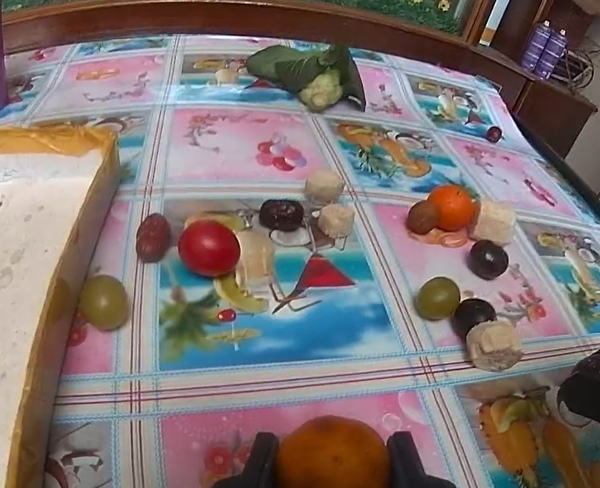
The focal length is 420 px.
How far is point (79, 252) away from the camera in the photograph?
0.184m

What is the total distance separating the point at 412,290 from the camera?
0.243m

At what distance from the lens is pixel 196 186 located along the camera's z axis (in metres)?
0.281

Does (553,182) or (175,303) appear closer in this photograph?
(175,303)

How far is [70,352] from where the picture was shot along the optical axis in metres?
0.172

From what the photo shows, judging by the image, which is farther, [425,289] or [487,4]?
[487,4]

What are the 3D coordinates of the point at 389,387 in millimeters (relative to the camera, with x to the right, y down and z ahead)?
(43, 68, 189)

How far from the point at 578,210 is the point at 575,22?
1397 mm

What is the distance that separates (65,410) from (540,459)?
23.3cm

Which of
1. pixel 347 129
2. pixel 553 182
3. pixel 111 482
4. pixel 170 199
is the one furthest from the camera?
pixel 553 182

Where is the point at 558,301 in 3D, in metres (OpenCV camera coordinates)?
(0.194, 0.035, 0.270)

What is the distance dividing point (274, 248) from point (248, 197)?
51 mm

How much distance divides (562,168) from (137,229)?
52.2 centimetres

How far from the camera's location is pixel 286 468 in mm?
95

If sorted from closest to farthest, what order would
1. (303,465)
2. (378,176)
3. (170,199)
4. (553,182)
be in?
(303,465), (170,199), (378,176), (553,182)

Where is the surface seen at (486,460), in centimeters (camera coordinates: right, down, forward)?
(8.9, 10.0, 16.5)

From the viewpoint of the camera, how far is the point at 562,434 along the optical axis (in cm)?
18.1

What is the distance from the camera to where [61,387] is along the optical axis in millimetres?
158

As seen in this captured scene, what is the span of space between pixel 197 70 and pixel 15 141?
25.9 cm

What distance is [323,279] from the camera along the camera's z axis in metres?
0.236

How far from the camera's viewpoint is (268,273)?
232 millimetres

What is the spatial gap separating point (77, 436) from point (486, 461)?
0.188 metres

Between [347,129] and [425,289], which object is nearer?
[425,289]
